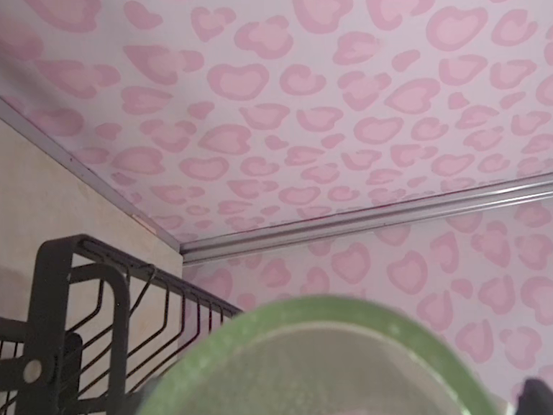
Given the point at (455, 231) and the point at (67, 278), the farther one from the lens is the point at (455, 231).
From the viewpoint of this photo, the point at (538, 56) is 57 cm away.
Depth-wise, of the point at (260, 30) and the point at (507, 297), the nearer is the point at (260, 30).
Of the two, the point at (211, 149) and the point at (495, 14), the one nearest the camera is the point at (495, 14).
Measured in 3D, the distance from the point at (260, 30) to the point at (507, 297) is 60 cm.
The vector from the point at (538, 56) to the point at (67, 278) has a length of 58 cm.
